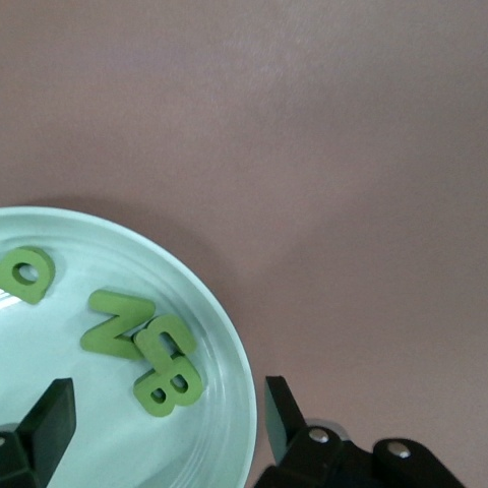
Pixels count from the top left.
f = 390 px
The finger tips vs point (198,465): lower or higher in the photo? The finger tips are higher in the photo.
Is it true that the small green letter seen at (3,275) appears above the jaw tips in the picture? Yes.
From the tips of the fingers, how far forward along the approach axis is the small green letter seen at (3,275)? Along where the gripper points, the separation between its tips and the small green letter seen at (3,275) is 0.025 m.
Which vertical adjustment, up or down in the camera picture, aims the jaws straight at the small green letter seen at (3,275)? Judging by the wrist camera, the tool tip reaches alignment with the small green letter seen at (3,275) by moving up.
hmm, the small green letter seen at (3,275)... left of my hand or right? To line up with the small green letter seen at (3,275), the gripper must shift left.
